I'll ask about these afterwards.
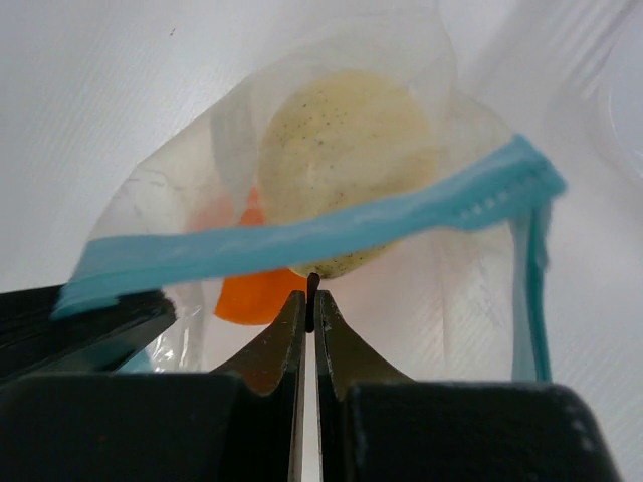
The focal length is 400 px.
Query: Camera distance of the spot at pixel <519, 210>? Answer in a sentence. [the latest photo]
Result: The distance between the lens and the spot at pixel <519, 210> is 23 centimeters.
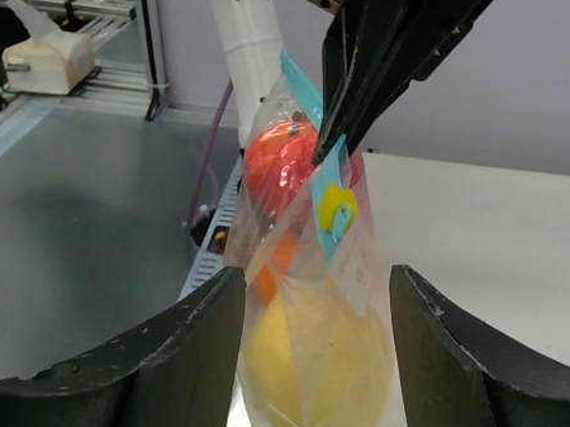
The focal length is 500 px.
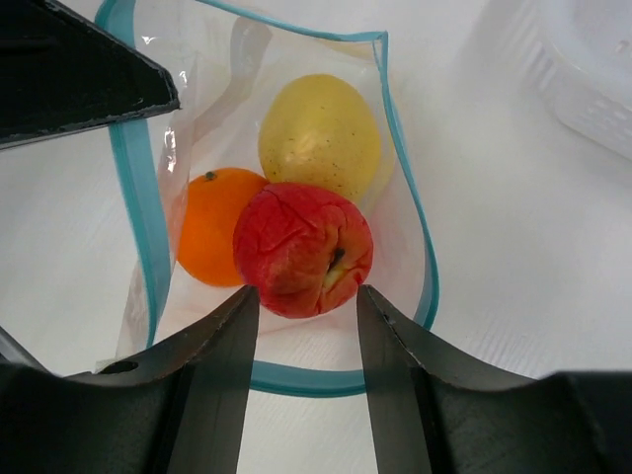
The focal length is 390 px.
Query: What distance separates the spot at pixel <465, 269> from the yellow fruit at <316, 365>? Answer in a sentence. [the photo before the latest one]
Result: The distance of the spot at pixel <465, 269> from the yellow fruit at <316, 365> is about 44 centimeters.
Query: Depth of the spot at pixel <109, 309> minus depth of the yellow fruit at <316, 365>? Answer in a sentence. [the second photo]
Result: The front-to-back separation from the yellow fruit at <316, 365> back to the spot at pixel <109, 309> is 33 centimeters.
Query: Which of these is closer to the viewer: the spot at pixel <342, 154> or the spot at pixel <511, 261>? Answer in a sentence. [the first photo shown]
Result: Of the spot at pixel <342, 154> and the spot at pixel <511, 261>, the lower depth value goes to the spot at pixel <342, 154>.
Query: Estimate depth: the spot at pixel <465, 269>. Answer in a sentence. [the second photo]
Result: The spot at pixel <465, 269> appears at a camera distance of 60 centimeters.
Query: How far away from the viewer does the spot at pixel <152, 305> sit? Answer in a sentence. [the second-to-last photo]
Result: The spot at pixel <152, 305> sits 55 centimeters from the camera.
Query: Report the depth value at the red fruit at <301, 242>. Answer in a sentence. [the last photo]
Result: Measured from the camera, the red fruit at <301, 242> is 17 centimeters away.
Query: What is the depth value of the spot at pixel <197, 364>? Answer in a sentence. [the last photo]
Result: The distance between the lens and the spot at pixel <197, 364> is 7 centimeters.
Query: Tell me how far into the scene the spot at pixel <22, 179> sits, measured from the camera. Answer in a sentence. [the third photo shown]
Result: The distance from the camera to the spot at pixel <22, 179> is 34 centimeters.
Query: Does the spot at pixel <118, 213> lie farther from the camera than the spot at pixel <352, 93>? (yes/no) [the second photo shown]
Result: Yes.
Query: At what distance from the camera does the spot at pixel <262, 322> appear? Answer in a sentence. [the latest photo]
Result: The picture puts the spot at pixel <262, 322> at a depth of 28 centimeters.
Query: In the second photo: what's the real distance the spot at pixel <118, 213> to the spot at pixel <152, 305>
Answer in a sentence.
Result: The spot at pixel <118, 213> and the spot at pixel <152, 305> sit about 17 centimeters from each other.
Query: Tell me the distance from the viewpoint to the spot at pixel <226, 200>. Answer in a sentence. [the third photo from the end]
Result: The estimated depth of the spot at pixel <226, 200> from the camera is 26 centimeters.
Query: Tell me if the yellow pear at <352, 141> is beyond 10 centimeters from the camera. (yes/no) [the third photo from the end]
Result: Yes.
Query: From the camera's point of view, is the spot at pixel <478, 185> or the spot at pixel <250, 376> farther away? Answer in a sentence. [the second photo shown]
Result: Comparing the spot at pixel <478, 185> and the spot at pixel <250, 376>, the more distant object is the spot at pixel <478, 185>.
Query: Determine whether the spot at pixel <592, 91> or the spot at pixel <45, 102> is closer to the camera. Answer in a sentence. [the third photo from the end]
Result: Depth-wise, of the spot at pixel <592, 91> and the spot at pixel <45, 102>, the nearer is the spot at pixel <592, 91>.
